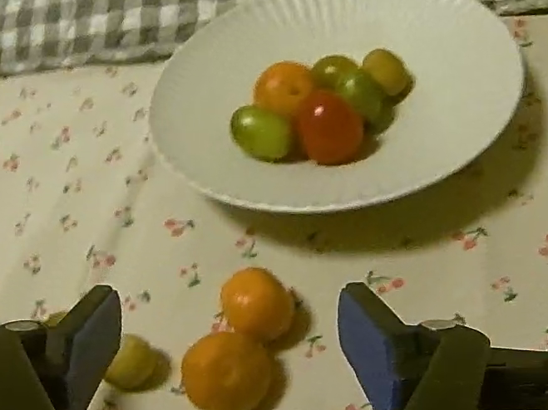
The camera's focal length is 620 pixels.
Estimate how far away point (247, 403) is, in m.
0.237
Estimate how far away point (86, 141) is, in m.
0.420
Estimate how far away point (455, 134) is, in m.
0.300
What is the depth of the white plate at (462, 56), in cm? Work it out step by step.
True size ≈ 20.8 cm
Opposite edges: (152, 136), (519, 52)
Apparent size = √((519 − 152)² + (136 − 52)²) = 376 px
Depth = focal length × true size ÷ apparent size = 620 × 20.8 ÷ 376 = 34.3 cm
